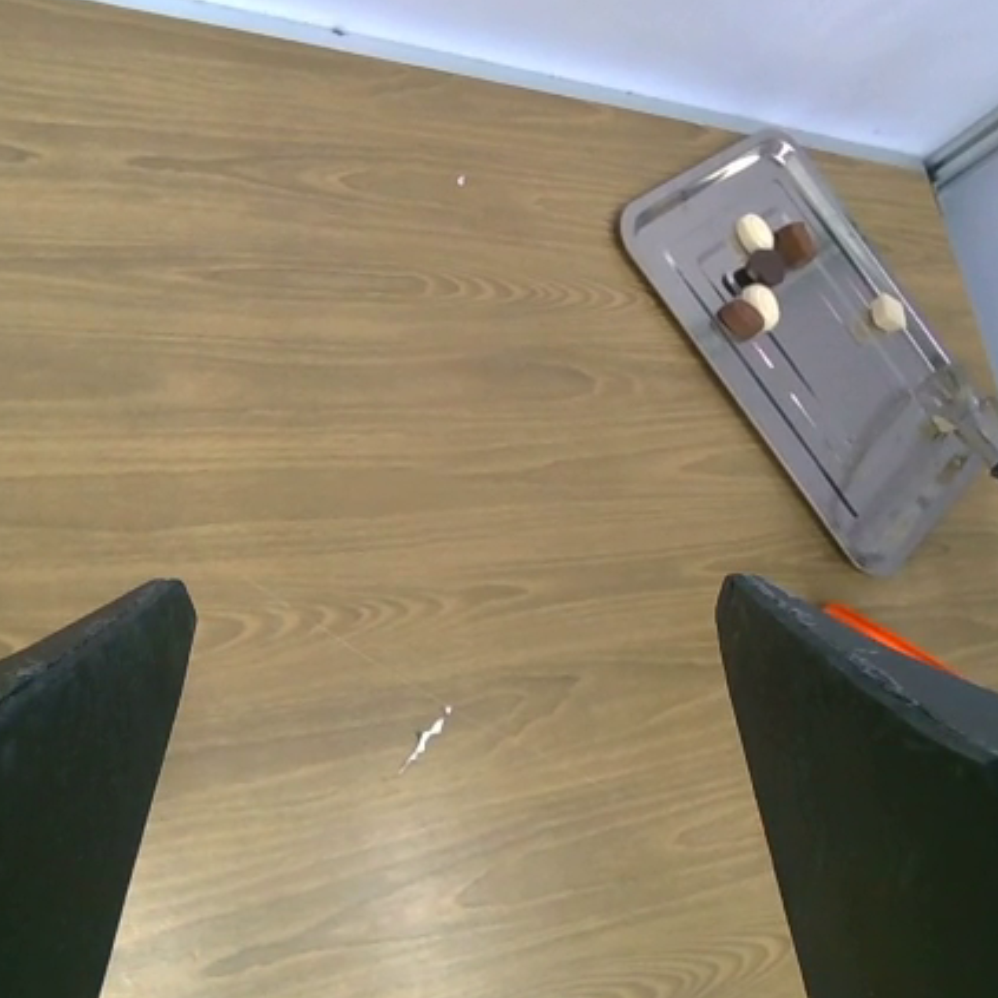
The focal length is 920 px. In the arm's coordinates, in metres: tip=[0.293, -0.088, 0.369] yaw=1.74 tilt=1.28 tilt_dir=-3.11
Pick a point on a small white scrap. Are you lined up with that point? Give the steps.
Small white scrap: at (423, 739)
Spot straight below the gripper: (167, 767)
Gap right in the image ≈ 0.138 m
Gap up in the image ≈ 0.019 m
Image right, in the arm's axes = (cos(yaw), sin(yaw)) = (cos(1.74), sin(1.74)) = (-0.168, 0.986)
Image up, in the arm's axes = (-sin(yaw), cos(yaw)) = (-0.986, -0.168)
Move = gap right × image right + gap up × image up = 0.138 × (-0.168, 0.986) + 0.019 × (-0.986, -0.168) = (-0.042, 0.133) m
Target = tip + move = (0.293, -0.088) + (-0.042, 0.133) = (0.251, 0.045) m
Distance to move = √((-0.042)² + 0.133²) = 0.139 m
Lined up (within 0.02 m)? 0.139 ≥ 0.02, so no
